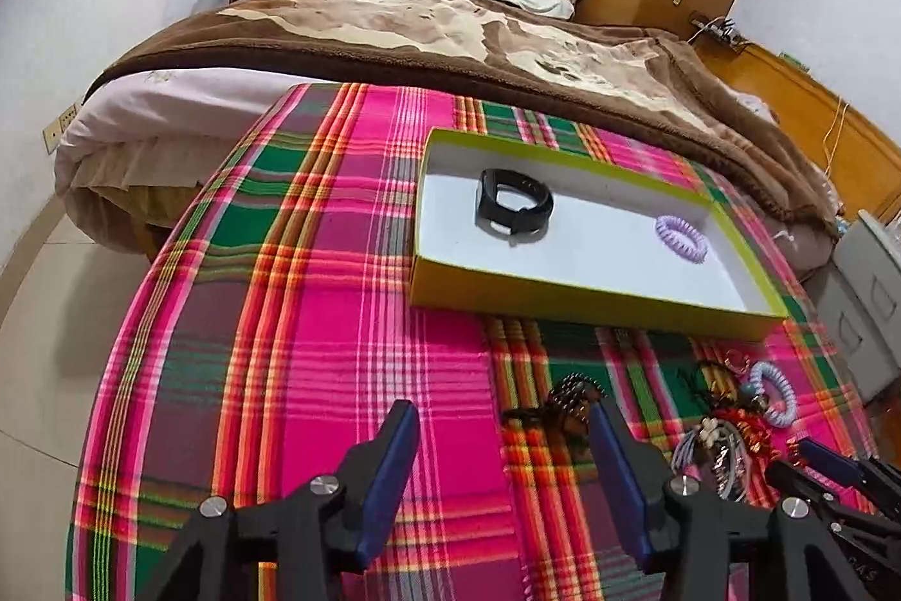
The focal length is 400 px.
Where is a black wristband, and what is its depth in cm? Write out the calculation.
Pixel: (531, 218)
Opposite edges: (480, 187), (548, 218)
Span in the image = √((548 − 480)² + (218 − 187)²) = 75 px
Real span ≈ 5.1 cm
Depth = focal length × real span / span in the image = 400 × 5.1 / 75 = 27.2 cm
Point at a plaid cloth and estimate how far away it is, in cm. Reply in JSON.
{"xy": [270, 338], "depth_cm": 16.5}
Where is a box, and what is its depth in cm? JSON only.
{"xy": [599, 265], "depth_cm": 26.8}
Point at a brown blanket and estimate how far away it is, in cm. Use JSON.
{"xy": [642, 85], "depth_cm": 110.5}
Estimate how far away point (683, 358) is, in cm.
23.8
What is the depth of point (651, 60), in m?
1.349
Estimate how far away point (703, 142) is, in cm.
61.0
